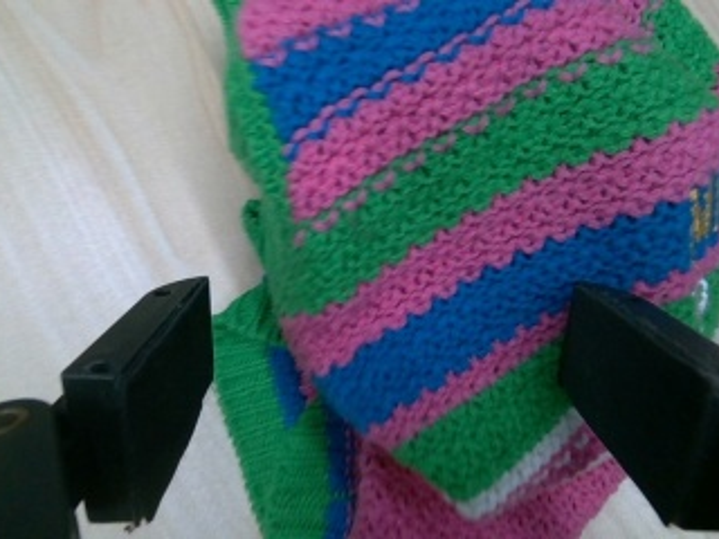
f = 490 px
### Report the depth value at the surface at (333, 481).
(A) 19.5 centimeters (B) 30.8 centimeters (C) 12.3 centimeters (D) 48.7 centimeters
C

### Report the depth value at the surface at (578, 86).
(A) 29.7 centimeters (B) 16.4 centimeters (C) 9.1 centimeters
C

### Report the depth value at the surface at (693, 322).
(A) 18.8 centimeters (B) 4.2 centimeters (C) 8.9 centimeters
C

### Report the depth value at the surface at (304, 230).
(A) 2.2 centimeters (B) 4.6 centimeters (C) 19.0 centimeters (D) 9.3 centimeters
D

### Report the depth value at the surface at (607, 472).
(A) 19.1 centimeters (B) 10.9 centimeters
B

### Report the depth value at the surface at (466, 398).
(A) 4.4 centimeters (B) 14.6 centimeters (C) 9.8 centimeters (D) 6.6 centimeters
C

